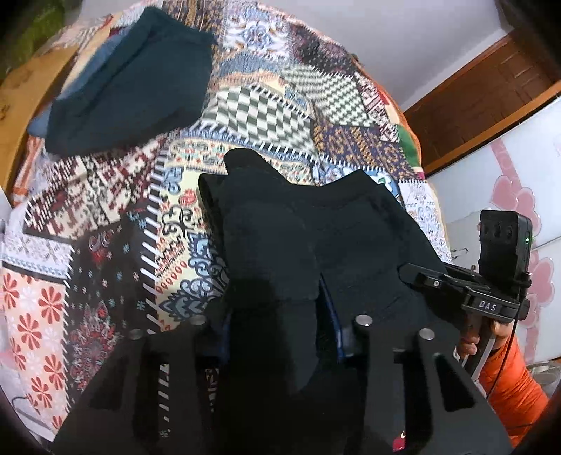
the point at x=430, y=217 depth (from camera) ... 14 in
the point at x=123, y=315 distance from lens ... 4 in
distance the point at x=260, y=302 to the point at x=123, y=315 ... 4 in
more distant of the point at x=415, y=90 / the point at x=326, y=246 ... the point at x=415, y=90
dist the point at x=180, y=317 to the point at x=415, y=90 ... 104 in
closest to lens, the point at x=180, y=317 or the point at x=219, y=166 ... the point at x=180, y=317
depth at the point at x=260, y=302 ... 4 in
